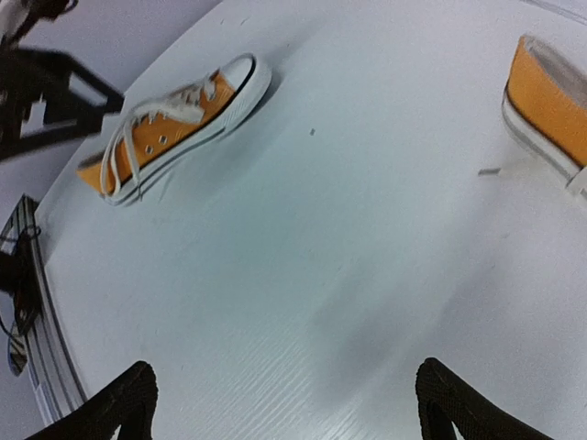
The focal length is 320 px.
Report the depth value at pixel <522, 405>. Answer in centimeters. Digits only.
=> 13.5
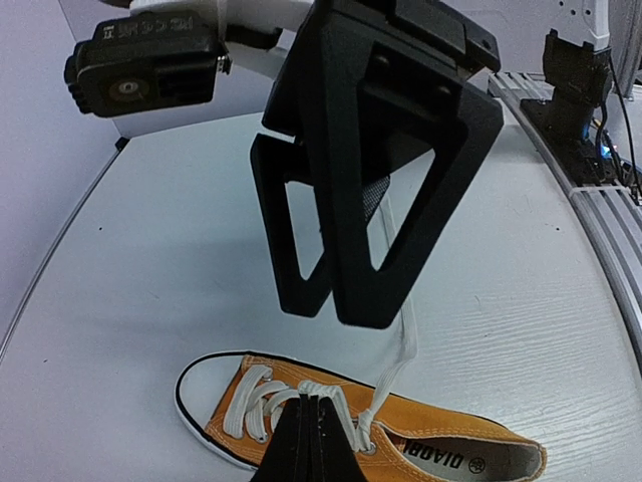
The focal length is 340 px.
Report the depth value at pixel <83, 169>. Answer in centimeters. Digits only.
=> 54.7
